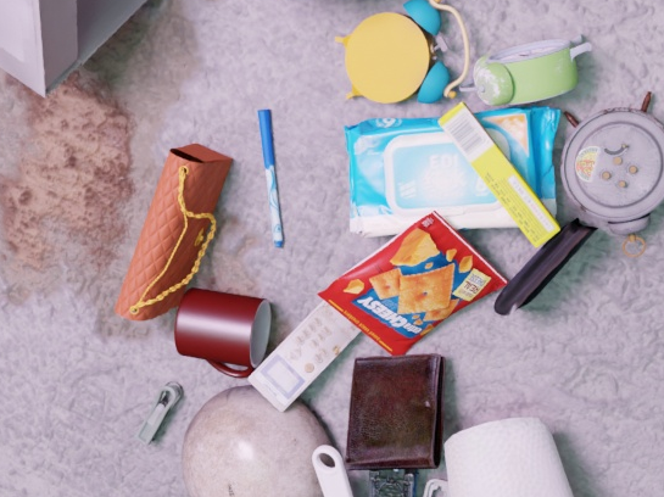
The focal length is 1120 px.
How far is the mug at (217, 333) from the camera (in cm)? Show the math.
Edge pixels: (175, 324), (269, 340)
Real size parallel to the image plane ≈ 10.1 cm
Apparent size = √((269 − 175)² + (340 − 324)²) = 95 px
Distance from the camera = focal length × real size ÷ apparent size = 1120 × 10.1 ÷ 95 = 119.1 cm
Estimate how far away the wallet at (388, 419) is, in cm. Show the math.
Edge pixels: (392, 356), (392, 469)
Real size parallel to the image plane ≈ 11.5 cm
Apparent size = 469 − 356 = 113 px
Distance from the camera = focal length × real size ÷ apparent size = 1120 × 11.5 ÷ 113 = 114.0 cm
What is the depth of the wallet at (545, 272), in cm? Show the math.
Edge pixels: (582, 223), (499, 314)
Real size parallel to the image plane ≈ 11.8 cm
Apparent size = √((582 − 499)² + (314 − 223)²) = 123 px
Distance from the camera = focal length × real size ÷ apparent size = 1120 × 11.8 ÷ 123 = 107.4 cm
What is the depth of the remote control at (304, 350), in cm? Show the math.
Edge pixels: (342, 315), (262, 397)
Real size parallel to the image plane ≈ 11.9 cm
Apparent size = √((342 − 262)² + (397 − 315)²) = 115 px
Distance from the camera = focal length × real size ÷ apparent size = 1120 × 11.9 ÷ 115 = 115.9 cm
